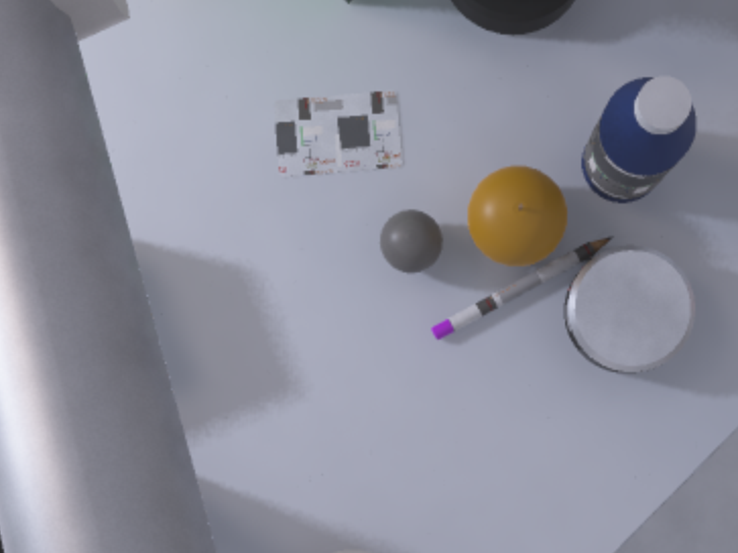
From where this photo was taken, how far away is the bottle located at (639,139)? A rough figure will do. 68 centimetres
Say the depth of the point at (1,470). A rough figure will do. 32 centimetres
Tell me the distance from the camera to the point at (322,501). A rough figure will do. 80 centimetres
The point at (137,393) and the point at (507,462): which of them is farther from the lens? the point at (507,462)
